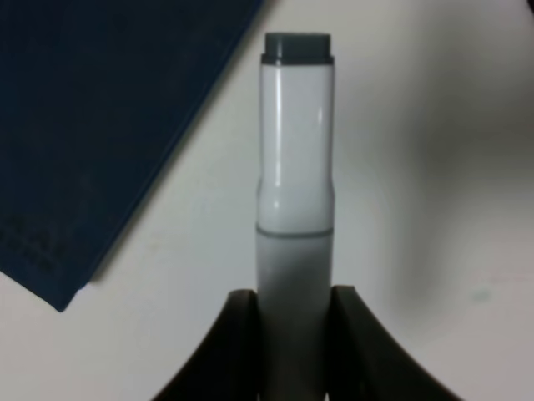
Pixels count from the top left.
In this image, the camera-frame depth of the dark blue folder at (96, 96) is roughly 224 millimeters.
